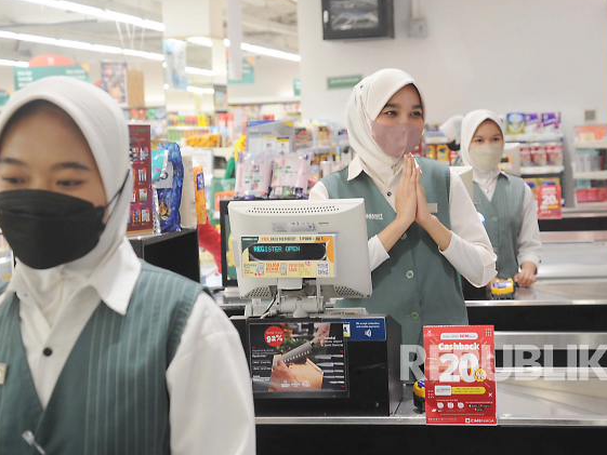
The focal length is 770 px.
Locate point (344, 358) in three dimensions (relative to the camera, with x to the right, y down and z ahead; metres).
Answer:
(0.11, 0.35, 2.08)

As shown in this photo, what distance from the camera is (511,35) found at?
29.1 feet

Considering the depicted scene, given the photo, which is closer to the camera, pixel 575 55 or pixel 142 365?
pixel 142 365

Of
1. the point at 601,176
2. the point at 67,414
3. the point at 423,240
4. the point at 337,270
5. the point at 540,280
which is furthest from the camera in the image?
the point at 601,176

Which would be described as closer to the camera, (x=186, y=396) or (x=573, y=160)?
(x=186, y=396)

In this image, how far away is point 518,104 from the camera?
8.93 metres

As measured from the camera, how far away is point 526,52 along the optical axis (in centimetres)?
885

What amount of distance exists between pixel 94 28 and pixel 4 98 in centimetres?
261

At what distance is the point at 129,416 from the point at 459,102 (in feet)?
27.5

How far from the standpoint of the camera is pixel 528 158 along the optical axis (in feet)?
27.9

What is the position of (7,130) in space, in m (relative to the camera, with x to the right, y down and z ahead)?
(-0.46, -0.15, 1.23)

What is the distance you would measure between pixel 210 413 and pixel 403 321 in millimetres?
1418

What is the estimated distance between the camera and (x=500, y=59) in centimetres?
894

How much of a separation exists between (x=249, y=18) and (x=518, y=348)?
1342cm

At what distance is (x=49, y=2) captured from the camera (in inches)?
403

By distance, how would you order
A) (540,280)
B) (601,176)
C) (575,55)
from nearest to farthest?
(540,280)
(601,176)
(575,55)

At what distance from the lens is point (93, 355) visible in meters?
1.21

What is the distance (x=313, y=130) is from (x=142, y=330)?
6.58 metres

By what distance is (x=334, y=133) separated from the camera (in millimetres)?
8740

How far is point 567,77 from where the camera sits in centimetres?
877

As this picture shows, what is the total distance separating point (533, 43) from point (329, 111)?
255 centimetres

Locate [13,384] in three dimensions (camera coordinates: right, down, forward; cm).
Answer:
(-44, 24, 122)
